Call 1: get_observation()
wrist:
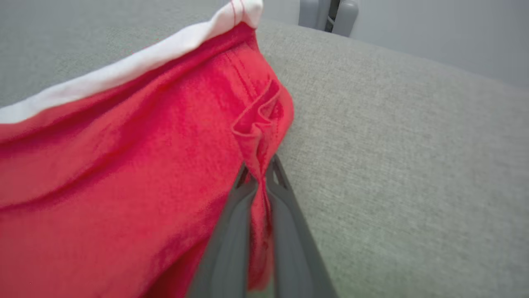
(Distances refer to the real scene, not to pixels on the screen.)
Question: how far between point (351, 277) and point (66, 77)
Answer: 25.9 cm

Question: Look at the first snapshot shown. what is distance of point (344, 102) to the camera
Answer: 15.6 cm

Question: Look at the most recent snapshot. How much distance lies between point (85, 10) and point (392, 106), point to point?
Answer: 34.6 cm

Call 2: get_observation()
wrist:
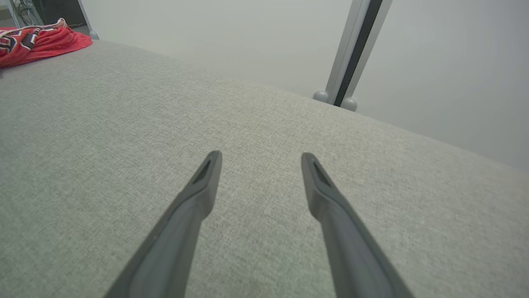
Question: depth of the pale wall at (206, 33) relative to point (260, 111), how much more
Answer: 36.3 cm

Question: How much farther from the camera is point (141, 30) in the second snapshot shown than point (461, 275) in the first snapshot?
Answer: 59.9 cm

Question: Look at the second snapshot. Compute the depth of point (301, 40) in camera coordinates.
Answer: 48.9 cm

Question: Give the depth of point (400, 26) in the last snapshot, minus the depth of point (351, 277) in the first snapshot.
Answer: 29.5 cm

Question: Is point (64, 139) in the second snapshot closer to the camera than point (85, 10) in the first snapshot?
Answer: Yes

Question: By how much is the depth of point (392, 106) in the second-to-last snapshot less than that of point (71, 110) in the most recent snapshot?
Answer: 4.5 cm

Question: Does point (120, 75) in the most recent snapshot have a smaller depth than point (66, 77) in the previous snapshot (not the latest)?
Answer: No

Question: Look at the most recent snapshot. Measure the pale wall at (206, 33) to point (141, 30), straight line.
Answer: 29.6 cm

